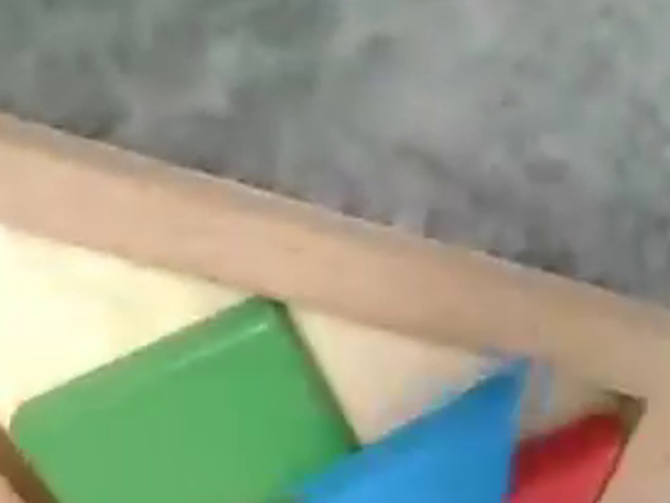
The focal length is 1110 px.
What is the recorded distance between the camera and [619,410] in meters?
0.146

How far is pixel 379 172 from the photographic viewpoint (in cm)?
13.7

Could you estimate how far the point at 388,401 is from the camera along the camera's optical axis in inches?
5.63

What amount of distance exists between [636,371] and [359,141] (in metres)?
0.046

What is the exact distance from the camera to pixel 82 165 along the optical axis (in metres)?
0.126

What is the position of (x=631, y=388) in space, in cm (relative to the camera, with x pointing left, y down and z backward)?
(-3.9, 1.8, -14.4)

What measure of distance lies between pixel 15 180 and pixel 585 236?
0.070 meters

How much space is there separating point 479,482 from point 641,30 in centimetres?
5.7

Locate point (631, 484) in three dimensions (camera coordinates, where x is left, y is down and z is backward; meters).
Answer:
(-0.040, 0.031, -0.147)

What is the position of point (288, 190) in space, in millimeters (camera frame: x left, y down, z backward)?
(6, -7, -136)

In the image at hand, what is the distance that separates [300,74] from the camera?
0.430ft

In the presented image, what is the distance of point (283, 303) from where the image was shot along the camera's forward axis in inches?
5.34

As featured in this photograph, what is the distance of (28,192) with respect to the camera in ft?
0.412

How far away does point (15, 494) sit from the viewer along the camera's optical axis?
13.5 centimetres

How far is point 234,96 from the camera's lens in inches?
5.15
